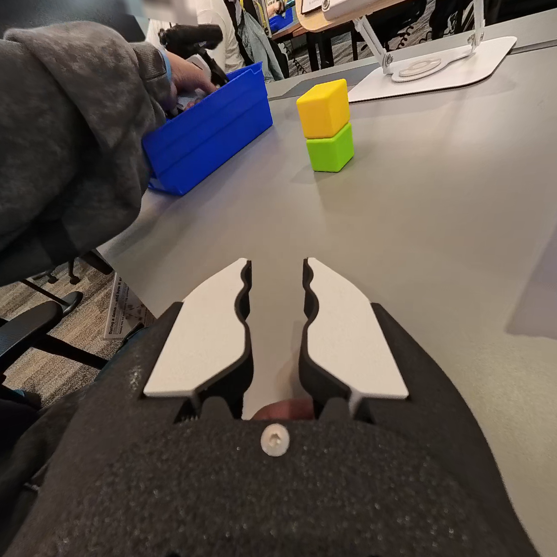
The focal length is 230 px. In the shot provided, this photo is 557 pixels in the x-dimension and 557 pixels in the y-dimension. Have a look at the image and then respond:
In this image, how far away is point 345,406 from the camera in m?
0.059

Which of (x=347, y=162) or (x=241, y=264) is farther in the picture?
(x=347, y=162)

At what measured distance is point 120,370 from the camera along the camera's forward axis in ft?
0.220

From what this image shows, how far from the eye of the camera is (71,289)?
6.374 feet

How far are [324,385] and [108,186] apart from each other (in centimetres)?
35.1

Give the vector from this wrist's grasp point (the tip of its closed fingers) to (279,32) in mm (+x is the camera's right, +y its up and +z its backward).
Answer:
(8, 2399, -2141)

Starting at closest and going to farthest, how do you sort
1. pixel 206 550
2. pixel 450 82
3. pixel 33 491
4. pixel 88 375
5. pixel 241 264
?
1. pixel 206 550
2. pixel 241 264
3. pixel 33 491
4. pixel 450 82
5. pixel 88 375

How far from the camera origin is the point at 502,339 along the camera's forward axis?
5.09 inches

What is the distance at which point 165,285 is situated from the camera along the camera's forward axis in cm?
27.0

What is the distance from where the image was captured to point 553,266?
144mm

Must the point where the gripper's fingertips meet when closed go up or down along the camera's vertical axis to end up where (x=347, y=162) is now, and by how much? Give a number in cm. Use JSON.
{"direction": "up", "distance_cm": 14.2}

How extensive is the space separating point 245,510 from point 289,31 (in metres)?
3.168

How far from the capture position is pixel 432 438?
0.053 metres

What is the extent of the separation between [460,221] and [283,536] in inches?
8.92

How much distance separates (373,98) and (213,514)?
53.2 centimetres

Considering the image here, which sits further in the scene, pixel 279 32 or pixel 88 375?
pixel 279 32

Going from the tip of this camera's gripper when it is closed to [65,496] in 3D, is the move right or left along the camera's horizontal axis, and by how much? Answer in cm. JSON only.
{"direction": "left", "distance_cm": 4.0}

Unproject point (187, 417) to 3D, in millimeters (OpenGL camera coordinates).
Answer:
(-24, -37, -62)

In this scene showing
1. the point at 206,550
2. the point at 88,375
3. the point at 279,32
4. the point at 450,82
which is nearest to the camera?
the point at 206,550

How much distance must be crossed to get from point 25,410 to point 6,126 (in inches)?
14.56

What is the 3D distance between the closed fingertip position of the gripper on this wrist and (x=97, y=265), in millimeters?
2186

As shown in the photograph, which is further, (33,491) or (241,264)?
(33,491)

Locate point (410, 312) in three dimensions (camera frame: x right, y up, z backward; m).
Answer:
(0.088, -0.023, -0.156)

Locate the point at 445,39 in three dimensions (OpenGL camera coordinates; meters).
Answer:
(0.337, 0.482, -0.470)

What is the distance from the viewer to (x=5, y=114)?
212 mm

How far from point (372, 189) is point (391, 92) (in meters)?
0.270

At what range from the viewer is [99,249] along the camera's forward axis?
400 millimetres
